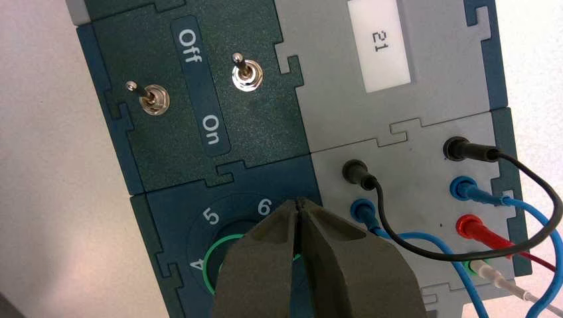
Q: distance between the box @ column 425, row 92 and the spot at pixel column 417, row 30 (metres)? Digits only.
0.032
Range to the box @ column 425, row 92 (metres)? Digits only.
0.151
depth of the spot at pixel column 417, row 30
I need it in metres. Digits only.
0.147
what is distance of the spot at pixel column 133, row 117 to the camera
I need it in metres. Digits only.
0.160
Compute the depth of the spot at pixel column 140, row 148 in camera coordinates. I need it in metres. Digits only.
0.162
